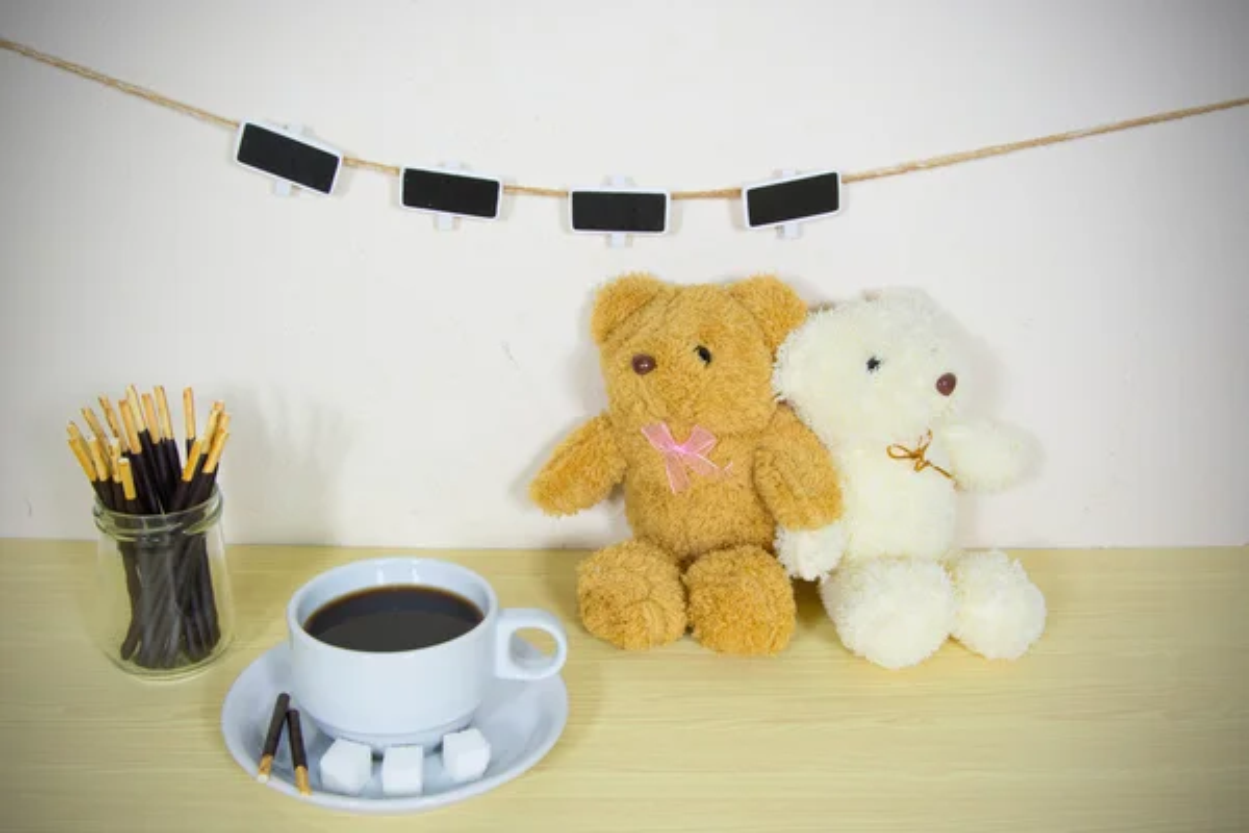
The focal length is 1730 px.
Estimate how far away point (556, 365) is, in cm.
91.3
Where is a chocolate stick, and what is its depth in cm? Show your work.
Position in the image: (190, 565)
Opposite edges: (194, 659), (196, 440)
Size in the image = √((196 − 194)² + (659 − 440)²) = 219 px
Real size ≈ 10.4 cm
Distance = focal length × real size ÷ size in the image = 1730 × 10.4 ÷ 219 = 82.2 cm
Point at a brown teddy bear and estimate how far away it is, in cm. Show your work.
Position in the image: (692, 467)
Opposite edges: (692, 288), (696, 638)
Size in the image = √((696 − 692)² + (638 − 288)²) = 350 px
Real size ≈ 17.3 cm
Distance = focal length × real size ÷ size in the image = 1730 × 17.3 ÷ 350 = 85.5 cm
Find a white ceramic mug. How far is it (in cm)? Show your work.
Position in the image: (409, 673)
Opposite edges: (292, 673), (567, 640)
Size in the image = √((567 − 292)² + (673 − 640)²) = 277 px
Real size ≈ 11.9 cm
Distance = focal length × real size ÷ size in the image = 1730 × 11.9 ÷ 277 = 74.3 cm
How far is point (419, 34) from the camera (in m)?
0.865
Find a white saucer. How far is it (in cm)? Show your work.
Position in the image: (496, 719)
Opposite edges: (221, 731), (558, 736)
Size in the image = √((558 − 221)² + (736 − 731)²) = 337 px
Real size ≈ 15.2 cm
Distance = focal length × real size ÷ size in the image = 1730 × 15.2 ÷ 337 = 78.0 cm
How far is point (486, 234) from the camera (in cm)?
89.2
